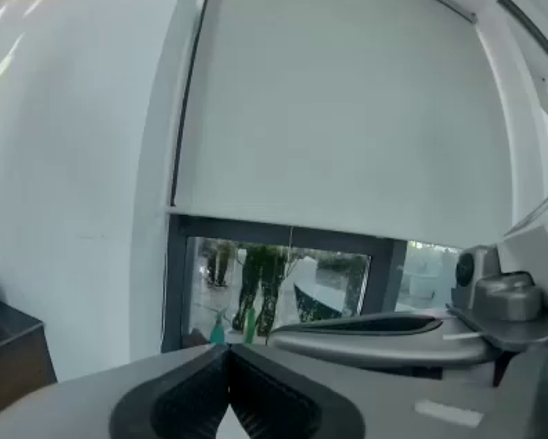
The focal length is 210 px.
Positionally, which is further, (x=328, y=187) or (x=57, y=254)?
(x=328, y=187)

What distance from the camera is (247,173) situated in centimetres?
59.5

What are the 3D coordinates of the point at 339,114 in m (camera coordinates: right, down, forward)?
(0.213, -0.327, 0.640)

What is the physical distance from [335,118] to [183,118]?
1.525ft

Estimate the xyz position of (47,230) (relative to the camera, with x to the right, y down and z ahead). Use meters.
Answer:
(-0.561, 0.010, 0.335)

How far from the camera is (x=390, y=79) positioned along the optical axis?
26.52 inches

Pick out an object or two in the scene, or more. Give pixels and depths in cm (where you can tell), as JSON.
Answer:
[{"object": "bare glass", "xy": [305, 284]}, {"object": "blind", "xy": [332, 101], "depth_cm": 63.8}]

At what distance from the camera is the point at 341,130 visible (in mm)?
639

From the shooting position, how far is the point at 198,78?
58.4 centimetres

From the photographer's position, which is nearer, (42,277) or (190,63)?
(42,277)

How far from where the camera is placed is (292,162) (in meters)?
0.61

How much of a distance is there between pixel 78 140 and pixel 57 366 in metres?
0.67

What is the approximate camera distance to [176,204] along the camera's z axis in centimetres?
56.3

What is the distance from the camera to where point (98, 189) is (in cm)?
36.3

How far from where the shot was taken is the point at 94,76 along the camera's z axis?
367 millimetres

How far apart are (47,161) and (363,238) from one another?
0.98 metres

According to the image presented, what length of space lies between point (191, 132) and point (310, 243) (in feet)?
1.67
